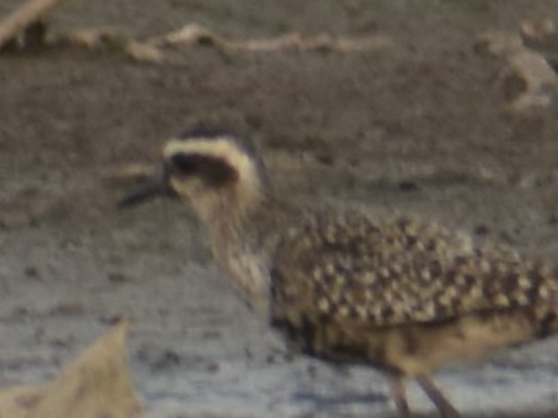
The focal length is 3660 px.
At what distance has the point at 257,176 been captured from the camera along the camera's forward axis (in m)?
9.61

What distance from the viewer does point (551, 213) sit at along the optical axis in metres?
12.4

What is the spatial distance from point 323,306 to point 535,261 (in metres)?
0.60

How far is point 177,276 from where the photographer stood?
11774 mm

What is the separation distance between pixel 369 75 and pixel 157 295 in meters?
2.63

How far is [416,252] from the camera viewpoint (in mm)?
9228

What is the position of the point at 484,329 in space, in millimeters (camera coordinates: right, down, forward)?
(519, 305, 9218)

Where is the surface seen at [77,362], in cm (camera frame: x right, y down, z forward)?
(-45, 34, 813)

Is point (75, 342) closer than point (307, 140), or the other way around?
point (75, 342)

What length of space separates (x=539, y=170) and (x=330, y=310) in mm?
3928

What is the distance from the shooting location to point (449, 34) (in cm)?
1466

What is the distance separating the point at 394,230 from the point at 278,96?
14.2 feet

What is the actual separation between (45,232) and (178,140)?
2550mm

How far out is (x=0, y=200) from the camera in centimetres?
1270

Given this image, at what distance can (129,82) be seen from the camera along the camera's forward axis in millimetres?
13789

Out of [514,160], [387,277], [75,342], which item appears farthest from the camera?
[514,160]

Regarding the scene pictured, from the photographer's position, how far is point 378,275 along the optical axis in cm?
912

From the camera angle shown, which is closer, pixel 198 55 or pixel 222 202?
pixel 222 202

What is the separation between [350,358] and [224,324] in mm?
1890

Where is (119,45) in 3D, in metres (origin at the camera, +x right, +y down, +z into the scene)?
(-0.61, -0.63, 14.16)

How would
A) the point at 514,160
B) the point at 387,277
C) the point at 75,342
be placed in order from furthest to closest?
the point at 514,160 → the point at 75,342 → the point at 387,277

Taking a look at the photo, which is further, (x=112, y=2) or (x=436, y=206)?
(x=112, y=2)

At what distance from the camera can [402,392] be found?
9.22 meters
